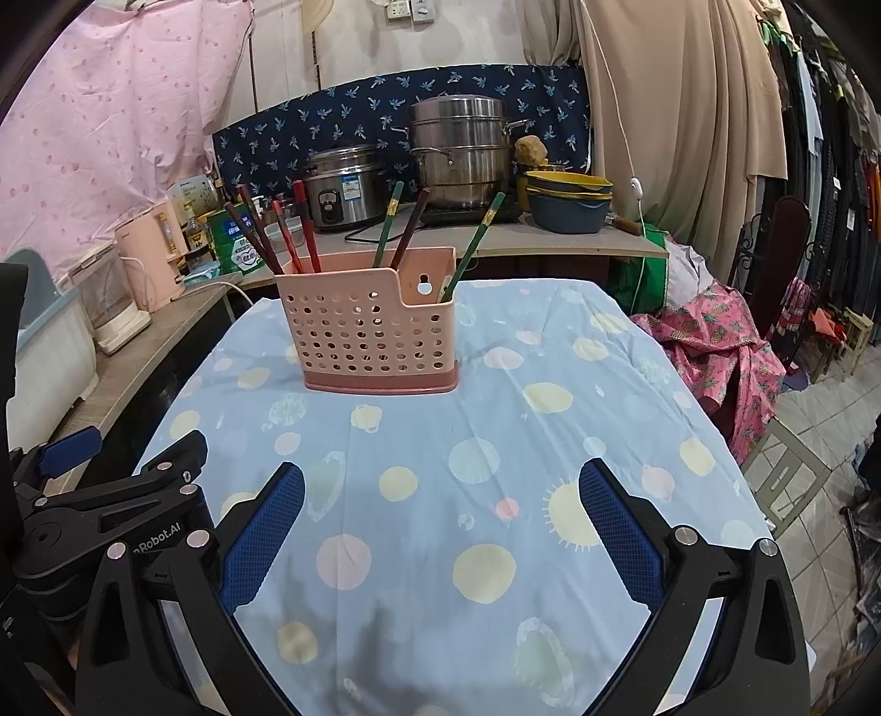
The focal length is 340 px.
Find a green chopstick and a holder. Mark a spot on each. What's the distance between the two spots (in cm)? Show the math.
Green chopstick: pixel (399, 187), depth ≈ 32.2 cm
Holder: pixel (371, 331), depth ≈ 33.8 cm
Gap across the image ≈ 15.6 cm
Depth gap = 33.8 − 32.2 = 1.6 cm
Distance = √(gap across the image² + depth gap²) = √(15.6² + 1.6²) = 15.7 cm
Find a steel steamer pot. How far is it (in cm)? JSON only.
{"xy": [460, 135], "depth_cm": 71.0}
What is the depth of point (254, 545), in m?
0.072
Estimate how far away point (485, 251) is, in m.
0.697
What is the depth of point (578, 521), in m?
0.239
